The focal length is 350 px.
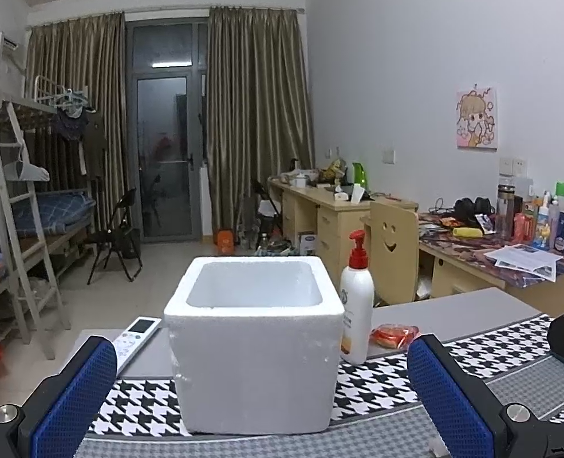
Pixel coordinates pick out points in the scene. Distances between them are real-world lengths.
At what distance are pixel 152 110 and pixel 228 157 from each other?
1.07m

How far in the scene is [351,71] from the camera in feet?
9.36

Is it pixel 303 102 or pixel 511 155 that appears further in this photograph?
pixel 303 102

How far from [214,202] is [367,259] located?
352.8 centimetres

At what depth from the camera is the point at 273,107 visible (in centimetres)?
384.8

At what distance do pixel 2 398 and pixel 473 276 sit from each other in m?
2.06

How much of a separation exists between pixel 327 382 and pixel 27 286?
5.821 ft

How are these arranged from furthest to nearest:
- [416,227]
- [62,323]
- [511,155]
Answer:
1. [62,323]
2. [511,155]
3. [416,227]

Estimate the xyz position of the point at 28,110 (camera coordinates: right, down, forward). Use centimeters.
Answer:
(-180.6, -87.3, 195.0)

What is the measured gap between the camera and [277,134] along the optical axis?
392.3 centimetres

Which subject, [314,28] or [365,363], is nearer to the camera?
[365,363]

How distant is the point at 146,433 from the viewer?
34.2 cm

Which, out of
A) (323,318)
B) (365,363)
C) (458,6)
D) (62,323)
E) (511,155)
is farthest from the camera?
(62,323)

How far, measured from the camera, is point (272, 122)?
3883 millimetres

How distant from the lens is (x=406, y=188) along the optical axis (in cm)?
226.4

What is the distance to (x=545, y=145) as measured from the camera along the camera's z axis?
1145 millimetres

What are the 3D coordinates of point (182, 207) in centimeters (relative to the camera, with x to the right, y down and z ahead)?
(-116.3, -25.4, 401.8)

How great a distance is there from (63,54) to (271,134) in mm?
2661

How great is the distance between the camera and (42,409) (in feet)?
0.21

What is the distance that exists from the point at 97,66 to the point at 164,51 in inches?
31.77

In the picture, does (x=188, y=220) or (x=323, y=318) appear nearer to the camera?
(x=323, y=318)

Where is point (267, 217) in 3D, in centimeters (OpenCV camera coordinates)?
(-13.5, -11.1, 335.6)

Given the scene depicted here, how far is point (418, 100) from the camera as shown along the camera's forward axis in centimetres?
201.1
